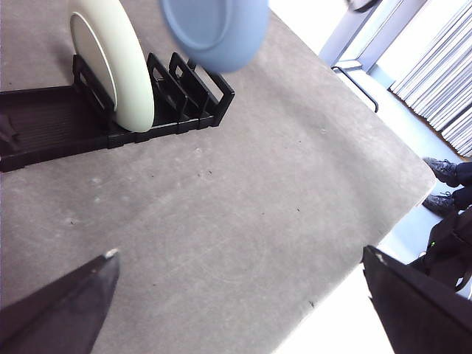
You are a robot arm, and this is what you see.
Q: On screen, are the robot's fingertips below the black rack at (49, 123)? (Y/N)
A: Y
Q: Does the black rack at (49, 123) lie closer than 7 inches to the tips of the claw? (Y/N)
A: N
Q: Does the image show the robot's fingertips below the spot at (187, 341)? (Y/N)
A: N
